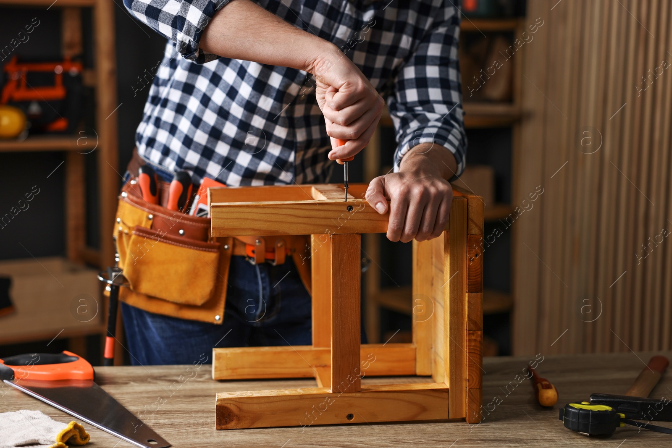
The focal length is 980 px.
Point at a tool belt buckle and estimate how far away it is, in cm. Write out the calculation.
Location: (265, 256)
Edges: (245, 253), (286, 252)
Span in the image = sqrt((286 - 245)^2 + (253 - 252)^2) = 41 px
True span: about 7.2 cm
Distance = focal length * true span / span in the image = 980 * 7.2 / 41 = 172.1 cm
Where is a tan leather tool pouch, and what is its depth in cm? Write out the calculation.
Location: (170, 260)
Edges: (119, 198), (222, 319)
Span in the image = sqrt((222 - 119)^2 + (319 - 198)^2) = 159 px
True span: about 27.6 cm
Distance = focal length * true span / span in the image = 980 * 27.6 / 159 = 170.1 cm
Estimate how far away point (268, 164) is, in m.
1.727
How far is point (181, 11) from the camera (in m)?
1.452
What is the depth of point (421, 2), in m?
1.743
